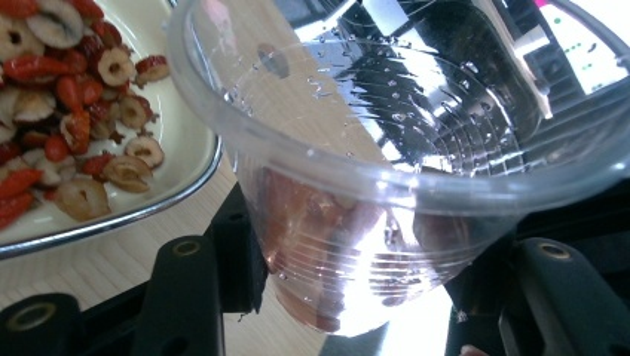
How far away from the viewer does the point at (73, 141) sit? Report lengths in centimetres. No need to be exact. 12 centimetres
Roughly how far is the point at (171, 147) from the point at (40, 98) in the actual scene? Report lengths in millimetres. 53 millimetres
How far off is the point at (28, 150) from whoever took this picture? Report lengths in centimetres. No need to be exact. 11 centimetres
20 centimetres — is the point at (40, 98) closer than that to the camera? Yes
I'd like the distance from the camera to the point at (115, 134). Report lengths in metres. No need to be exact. 0.14 metres
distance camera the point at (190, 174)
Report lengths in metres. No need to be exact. 0.14 metres
